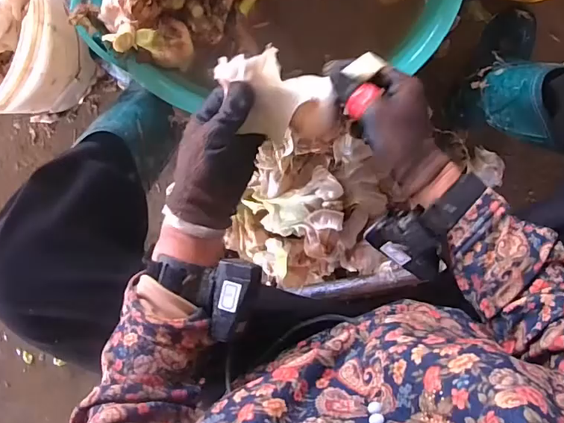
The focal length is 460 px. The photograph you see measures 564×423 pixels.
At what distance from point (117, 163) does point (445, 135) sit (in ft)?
1.563

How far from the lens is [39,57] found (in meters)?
0.540

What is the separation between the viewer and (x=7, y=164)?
797 millimetres

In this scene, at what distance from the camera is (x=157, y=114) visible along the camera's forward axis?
55.2 cm

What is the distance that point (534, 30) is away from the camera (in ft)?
1.963

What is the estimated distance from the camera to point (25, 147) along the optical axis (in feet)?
2.563

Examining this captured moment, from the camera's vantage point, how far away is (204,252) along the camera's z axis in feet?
1.296

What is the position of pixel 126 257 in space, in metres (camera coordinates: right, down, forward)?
(-0.167, 0.053, 0.478)

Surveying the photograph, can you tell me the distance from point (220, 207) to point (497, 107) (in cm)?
35.4

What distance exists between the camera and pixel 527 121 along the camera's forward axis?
46.1 centimetres

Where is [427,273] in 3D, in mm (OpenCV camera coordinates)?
(125, 56, 385)

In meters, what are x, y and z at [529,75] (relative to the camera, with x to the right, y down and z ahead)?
(0.272, -0.139, 0.435)

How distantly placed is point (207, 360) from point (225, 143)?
0.202 meters

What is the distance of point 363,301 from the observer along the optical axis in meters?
0.562

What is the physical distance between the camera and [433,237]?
1.201 ft

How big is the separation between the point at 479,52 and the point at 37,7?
2.081ft
